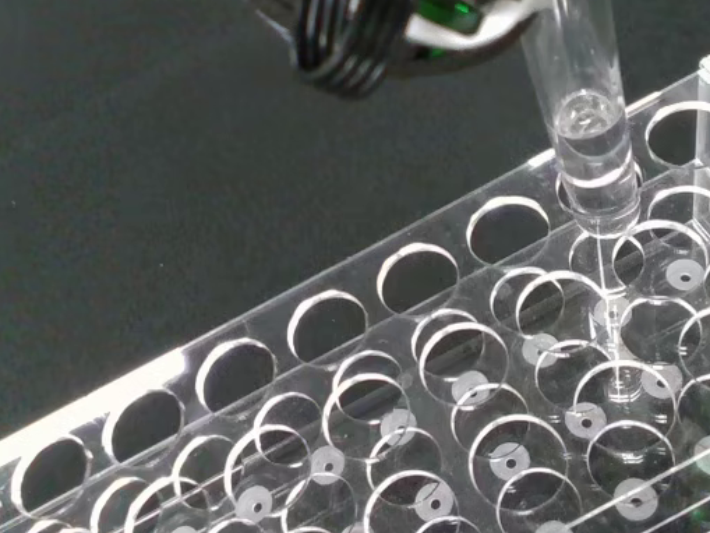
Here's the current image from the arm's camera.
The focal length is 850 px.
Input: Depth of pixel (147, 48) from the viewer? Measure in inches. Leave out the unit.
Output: 15.1
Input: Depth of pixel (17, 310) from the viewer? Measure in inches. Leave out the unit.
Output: 12.8
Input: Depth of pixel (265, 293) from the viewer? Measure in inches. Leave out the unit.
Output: 11.7
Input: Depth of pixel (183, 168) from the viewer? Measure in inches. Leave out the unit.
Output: 13.3
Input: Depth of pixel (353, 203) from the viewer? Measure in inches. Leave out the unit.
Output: 12.0
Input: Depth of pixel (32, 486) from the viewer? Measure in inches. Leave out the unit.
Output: 11.0
